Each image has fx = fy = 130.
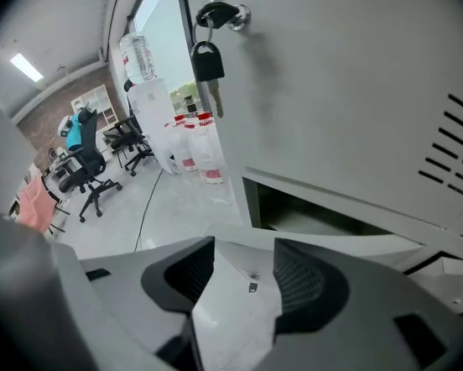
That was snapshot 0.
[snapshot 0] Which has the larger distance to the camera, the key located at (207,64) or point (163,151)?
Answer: That's point (163,151).
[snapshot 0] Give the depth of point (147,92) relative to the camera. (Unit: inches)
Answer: Its depth is about 29.8in.
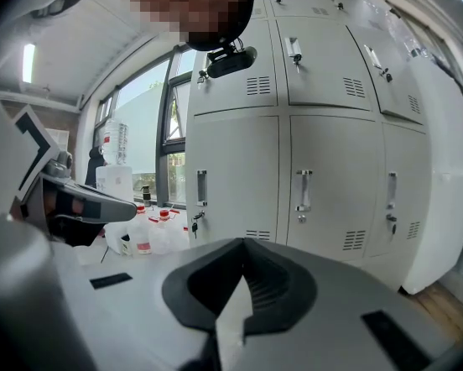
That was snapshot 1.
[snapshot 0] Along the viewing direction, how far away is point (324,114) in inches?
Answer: It's 2.5in away.
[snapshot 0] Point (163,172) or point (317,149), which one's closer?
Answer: I'd say point (317,149).
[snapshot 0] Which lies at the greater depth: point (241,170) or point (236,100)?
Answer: The farther one is point (241,170).
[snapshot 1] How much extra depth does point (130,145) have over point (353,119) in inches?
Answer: Around 54.1in, I think.
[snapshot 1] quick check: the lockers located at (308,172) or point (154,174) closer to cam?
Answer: The lockers located at (308,172) is in front.
